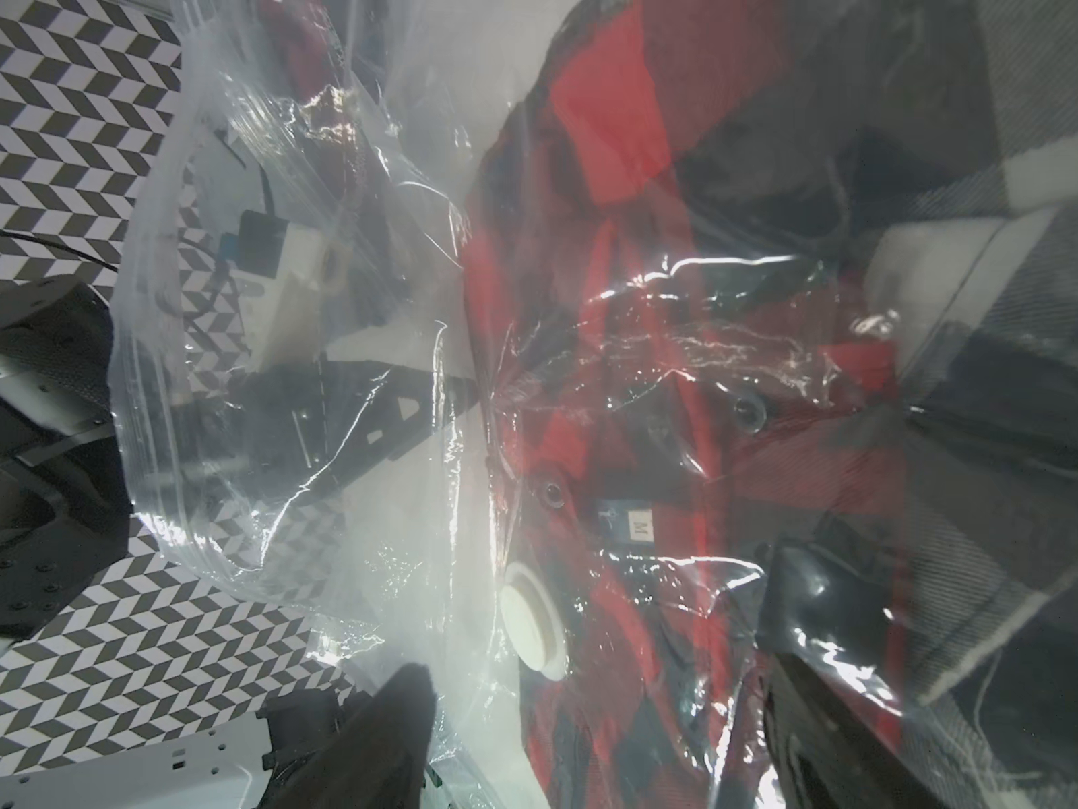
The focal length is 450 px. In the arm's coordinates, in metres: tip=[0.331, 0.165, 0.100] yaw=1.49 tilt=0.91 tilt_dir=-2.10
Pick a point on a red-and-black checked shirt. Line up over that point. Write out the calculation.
Red-and-black checked shirt: pixel (686, 375)
Spot straight below the gripper: (741, 572)
Offset right in the picture ≈ -0.014 m
Offset up in the picture ≈ 0.056 m
Picture right, in the arm's axes = (cos(yaw), sin(yaw)) = (cos(1.49), sin(1.49)) = (0.081, 0.997)
Picture up, in the arm's axes = (-sin(yaw), cos(yaw)) = (-0.997, 0.081)
Move = offset right · picture right + offset up · picture up = -0.014 · (0.081, 0.997) + 0.056 · (-0.997, 0.081) = (-0.057, -0.009) m
Target = tip + move = (0.331, 0.165) + (-0.057, -0.009) = (0.274, 0.156) m
Distance to move = √((-0.057)² + (-0.009)²) = 0.058 m
Lined up to begin with (within 0.02 m)? 0.058 ≥ 0.02, so no
